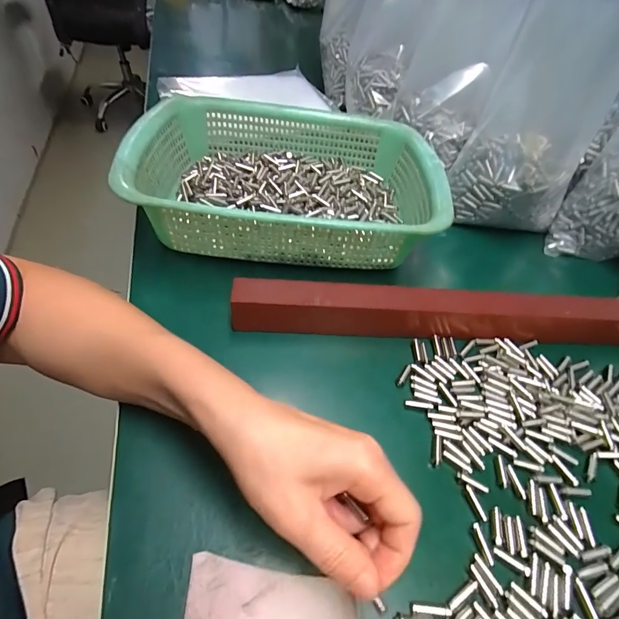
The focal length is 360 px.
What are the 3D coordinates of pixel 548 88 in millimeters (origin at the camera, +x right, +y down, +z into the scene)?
(260, -240, 384)

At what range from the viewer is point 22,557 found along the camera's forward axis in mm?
326

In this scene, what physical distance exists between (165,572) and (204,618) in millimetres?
32

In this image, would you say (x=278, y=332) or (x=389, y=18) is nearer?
(x=278, y=332)

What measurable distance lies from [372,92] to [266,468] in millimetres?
546

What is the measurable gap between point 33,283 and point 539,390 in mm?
385

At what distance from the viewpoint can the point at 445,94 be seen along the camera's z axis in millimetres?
426

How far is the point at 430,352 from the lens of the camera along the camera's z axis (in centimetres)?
30.4

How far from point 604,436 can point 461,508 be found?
130mm

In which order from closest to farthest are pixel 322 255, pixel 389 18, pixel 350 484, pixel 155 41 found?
pixel 350 484 → pixel 322 255 → pixel 389 18 → pixel 155 41

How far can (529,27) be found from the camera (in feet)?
1.13

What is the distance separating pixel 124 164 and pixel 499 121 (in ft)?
1.32

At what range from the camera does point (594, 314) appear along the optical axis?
0.30 metres

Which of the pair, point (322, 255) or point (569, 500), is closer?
point (569, 500)

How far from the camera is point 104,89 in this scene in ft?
6.70

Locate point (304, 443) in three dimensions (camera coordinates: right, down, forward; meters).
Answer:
(-0.002, 0.065, 0.176)

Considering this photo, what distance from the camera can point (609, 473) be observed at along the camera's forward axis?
0.25 metres

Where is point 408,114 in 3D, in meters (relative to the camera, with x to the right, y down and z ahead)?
(0.124, -0.241, 0.444)

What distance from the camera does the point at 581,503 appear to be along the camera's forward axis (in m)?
0.23

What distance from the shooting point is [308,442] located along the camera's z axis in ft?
0.58

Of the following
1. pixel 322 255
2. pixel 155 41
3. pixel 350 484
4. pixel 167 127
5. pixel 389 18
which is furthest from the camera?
pixel 155 41

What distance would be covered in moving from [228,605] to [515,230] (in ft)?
1.49
